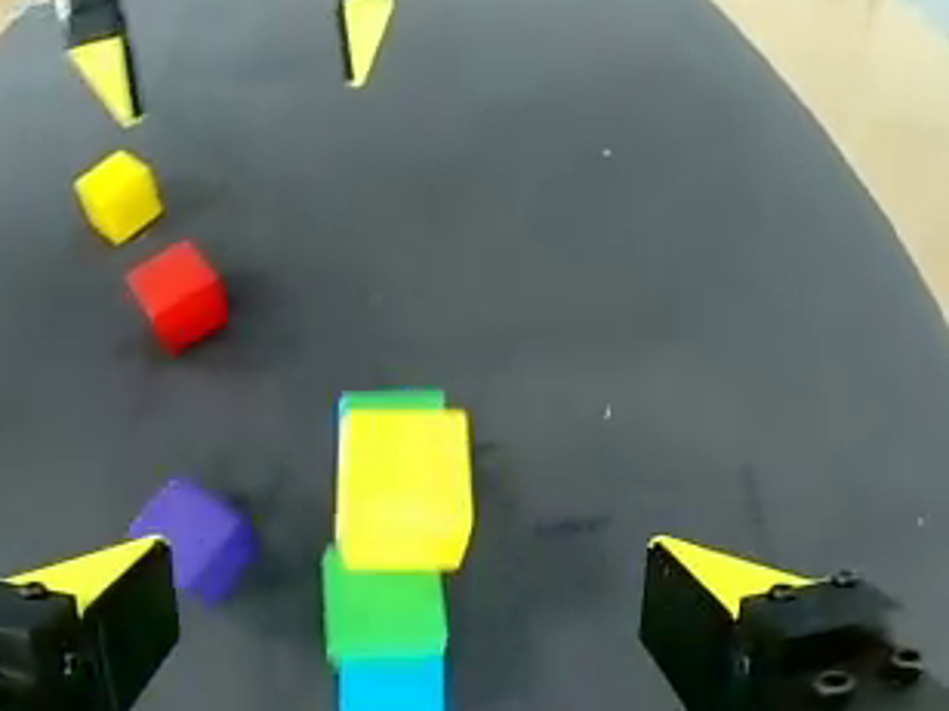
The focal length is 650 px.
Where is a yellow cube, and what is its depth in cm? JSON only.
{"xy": [402, 463], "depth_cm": 14.9}
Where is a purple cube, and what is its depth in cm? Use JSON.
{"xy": [211, 540], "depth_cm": 19.3}
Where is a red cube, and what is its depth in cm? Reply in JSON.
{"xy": [177, 287], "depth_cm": 25.7}
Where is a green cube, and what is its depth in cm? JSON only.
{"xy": [383, 617], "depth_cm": 15.4}
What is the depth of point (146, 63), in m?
0.425
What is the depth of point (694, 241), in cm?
32.5
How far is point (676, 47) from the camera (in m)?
0.459
